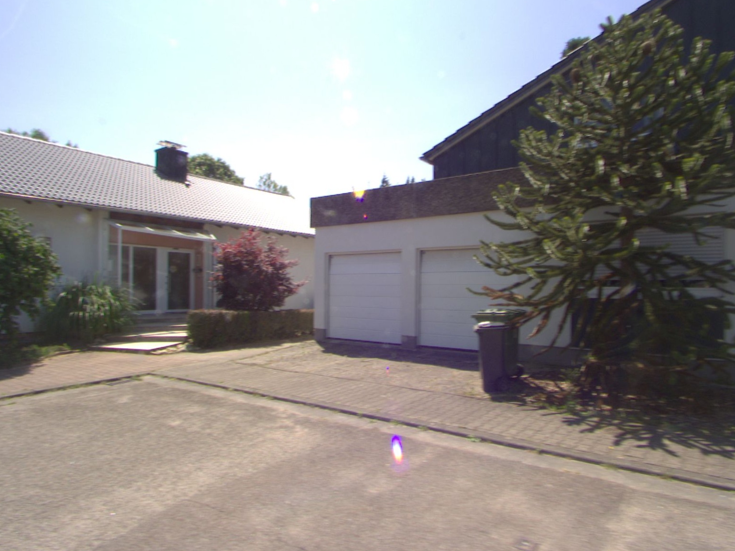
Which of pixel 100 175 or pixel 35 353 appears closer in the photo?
pixel 35 353

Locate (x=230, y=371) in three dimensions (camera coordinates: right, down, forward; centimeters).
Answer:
(-251, 169, 859)

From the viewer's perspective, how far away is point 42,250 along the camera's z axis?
921cm

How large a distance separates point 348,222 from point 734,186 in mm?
7496

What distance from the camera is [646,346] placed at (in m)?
5.79

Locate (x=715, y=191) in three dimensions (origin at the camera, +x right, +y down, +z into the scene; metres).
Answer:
(4.68, -1.08, 6.27)

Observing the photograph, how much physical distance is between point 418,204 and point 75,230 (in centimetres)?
970

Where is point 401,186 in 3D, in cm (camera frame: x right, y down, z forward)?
(77, -190, 1052)

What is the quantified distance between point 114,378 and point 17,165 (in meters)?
9.26

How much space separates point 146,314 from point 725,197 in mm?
14560

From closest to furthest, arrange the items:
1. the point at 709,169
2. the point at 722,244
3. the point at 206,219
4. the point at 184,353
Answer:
1. the point at 709,169
2. the point at 722,244
3. the point at 184,353
4. the point at 206,219

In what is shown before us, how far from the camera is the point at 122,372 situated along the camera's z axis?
8.47 meters

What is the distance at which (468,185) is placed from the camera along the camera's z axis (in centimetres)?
955

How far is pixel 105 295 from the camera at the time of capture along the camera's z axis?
11878mm

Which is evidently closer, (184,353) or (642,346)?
(642,346)

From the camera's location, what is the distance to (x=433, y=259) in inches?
407

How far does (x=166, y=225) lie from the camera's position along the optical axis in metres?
15.0

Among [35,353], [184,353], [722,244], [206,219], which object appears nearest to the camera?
[722,244]

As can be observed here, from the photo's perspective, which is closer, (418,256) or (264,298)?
(418,256)

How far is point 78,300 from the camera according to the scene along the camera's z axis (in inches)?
463

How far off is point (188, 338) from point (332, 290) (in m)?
3.93

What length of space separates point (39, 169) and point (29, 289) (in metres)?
6.77

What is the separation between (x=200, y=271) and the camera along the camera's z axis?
16235mm
